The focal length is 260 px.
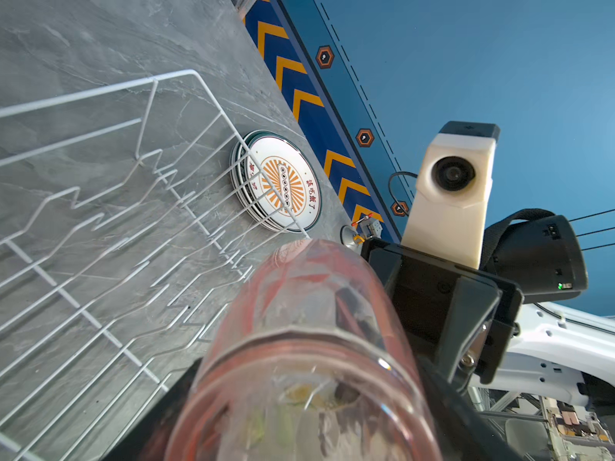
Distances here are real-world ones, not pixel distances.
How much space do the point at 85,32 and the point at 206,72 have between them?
0.17 meters

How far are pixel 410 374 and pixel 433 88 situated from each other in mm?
607

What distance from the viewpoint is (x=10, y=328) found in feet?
0.72

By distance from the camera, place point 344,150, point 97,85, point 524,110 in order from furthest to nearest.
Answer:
point 344,150 → point 524,110 → point 97,85

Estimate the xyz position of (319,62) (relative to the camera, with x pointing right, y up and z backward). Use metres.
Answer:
(0.029, 0.373, -0.608)

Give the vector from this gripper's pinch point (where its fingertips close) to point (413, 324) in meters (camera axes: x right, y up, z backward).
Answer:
(0.072, -0.011, -0.083)

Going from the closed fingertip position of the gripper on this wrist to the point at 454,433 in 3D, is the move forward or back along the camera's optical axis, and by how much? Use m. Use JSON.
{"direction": "back", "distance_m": 0.028}

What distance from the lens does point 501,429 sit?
2.40 m

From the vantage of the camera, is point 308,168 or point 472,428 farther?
point 308,168

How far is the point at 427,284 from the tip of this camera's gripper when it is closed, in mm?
106

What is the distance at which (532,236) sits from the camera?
0.20 m

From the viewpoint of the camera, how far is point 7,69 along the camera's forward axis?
26.1 centimetres

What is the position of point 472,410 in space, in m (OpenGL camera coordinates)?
(0.044, -0.045, -0.069)

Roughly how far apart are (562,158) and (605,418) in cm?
41.3

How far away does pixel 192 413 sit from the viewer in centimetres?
6.3

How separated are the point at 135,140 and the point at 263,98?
0.29 m

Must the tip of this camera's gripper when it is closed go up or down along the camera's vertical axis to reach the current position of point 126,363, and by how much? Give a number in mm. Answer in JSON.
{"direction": "down", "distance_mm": 78}

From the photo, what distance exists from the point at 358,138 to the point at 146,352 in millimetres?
585

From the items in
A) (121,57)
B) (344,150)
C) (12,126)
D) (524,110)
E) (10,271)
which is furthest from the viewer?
(344,150)

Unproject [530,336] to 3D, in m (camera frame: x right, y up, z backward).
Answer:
(0.240, -0.106, -0.276)

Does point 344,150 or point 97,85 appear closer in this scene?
point 97,85

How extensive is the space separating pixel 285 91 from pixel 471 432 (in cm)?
73.2

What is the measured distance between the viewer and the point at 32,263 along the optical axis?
235 millimetres

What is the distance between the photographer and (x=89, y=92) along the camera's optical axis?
11.28 inches

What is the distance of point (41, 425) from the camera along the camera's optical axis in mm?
220

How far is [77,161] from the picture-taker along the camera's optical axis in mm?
285

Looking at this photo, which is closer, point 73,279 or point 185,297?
point 73,279
